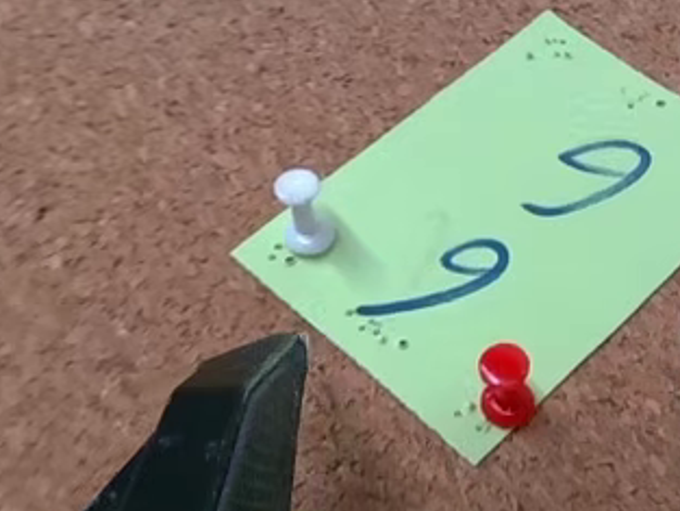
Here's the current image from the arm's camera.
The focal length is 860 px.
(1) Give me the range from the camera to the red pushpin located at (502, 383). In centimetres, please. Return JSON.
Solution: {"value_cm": 12.0}
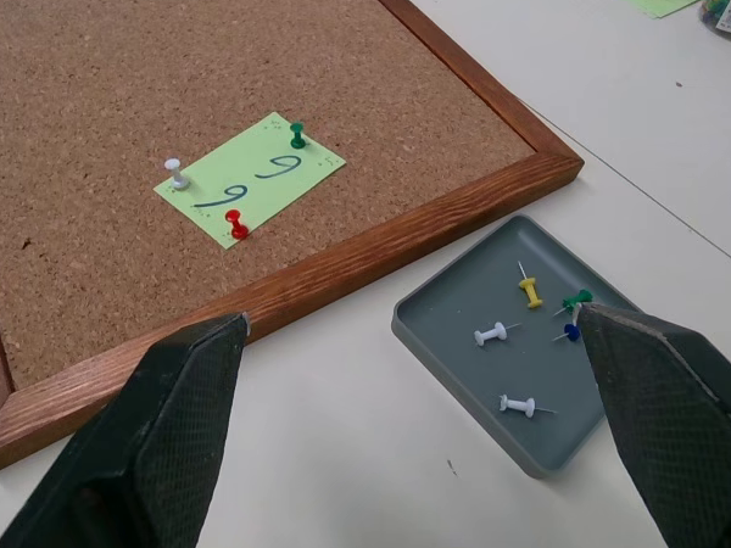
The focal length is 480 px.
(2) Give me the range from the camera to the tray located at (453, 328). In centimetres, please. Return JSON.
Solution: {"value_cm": 21.1}
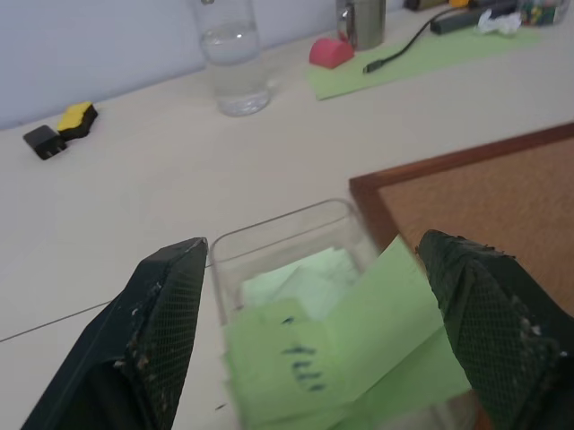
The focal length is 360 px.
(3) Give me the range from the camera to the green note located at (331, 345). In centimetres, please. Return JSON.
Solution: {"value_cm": 20.1}
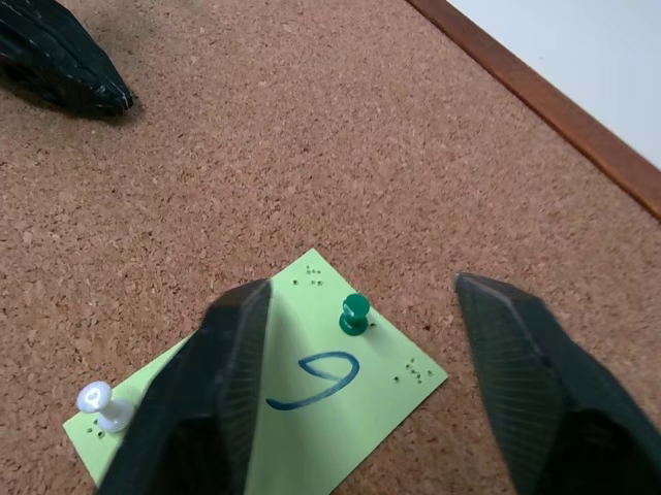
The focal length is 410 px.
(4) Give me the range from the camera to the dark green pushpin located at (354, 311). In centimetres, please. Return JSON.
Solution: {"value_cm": 10.4}
